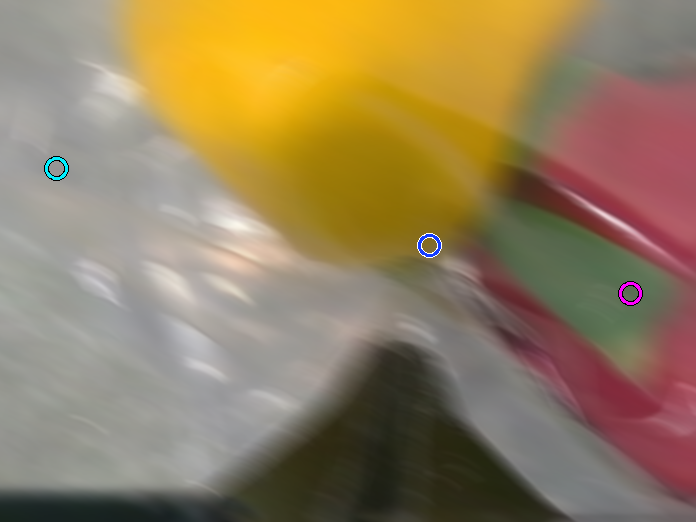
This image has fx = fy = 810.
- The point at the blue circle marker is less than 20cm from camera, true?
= Yes.
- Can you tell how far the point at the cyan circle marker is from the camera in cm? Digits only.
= 21.0
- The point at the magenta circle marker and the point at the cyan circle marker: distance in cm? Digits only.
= 14.2
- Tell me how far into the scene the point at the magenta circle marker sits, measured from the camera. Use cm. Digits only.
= 15.0
